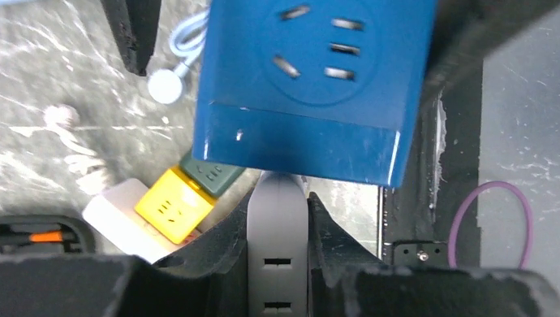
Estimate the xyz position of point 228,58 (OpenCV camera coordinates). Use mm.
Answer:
(-13, -25, 88)

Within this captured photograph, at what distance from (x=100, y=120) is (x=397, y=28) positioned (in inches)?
16.18

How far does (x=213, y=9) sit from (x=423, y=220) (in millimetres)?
412

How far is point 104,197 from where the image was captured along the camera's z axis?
35.2cm

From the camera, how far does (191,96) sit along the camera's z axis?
417mm

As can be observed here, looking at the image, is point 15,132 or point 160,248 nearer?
point 160,248

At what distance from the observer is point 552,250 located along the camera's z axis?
1.426 ft

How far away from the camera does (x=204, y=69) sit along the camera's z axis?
0.090 m

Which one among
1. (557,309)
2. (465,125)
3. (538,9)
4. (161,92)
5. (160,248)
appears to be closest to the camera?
(557,309)

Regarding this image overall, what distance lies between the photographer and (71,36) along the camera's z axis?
410 millimetres

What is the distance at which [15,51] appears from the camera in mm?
412

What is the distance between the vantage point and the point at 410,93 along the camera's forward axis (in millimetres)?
89

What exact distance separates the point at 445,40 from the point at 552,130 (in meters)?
0.437

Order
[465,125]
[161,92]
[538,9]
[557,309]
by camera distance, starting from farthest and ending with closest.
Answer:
[465,125]
[161,92]
[538,9]
[557,309]

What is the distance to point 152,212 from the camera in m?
0.367

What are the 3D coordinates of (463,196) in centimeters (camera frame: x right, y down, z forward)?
(22.9, 4.7, 42.4)

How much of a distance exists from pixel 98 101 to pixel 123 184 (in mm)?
105

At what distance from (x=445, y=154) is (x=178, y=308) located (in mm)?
441

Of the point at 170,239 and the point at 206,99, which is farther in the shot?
the point at 170,239

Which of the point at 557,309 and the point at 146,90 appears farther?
the point at 146,90

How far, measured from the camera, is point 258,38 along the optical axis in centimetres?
8.7

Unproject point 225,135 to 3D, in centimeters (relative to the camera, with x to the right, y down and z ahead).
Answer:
(-1.4, -0.6, 9.1)

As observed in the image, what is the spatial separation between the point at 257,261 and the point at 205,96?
0.043 metres
